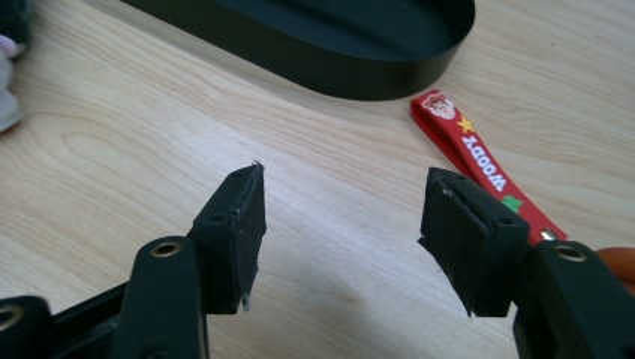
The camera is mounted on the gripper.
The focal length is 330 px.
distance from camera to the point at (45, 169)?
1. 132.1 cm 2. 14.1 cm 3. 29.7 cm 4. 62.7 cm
2
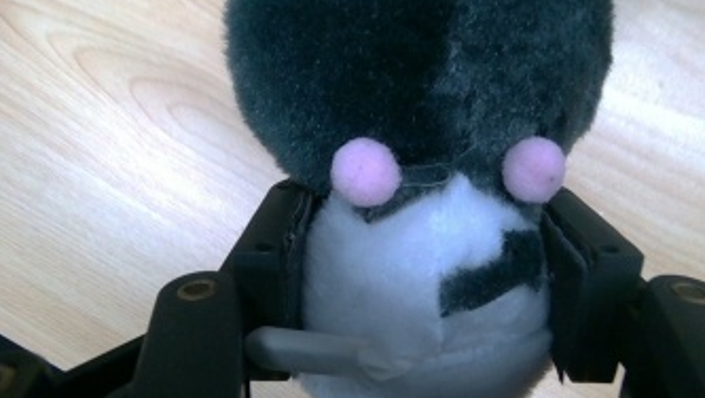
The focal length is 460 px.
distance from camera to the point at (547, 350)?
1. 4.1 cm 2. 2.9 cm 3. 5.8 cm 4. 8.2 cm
4
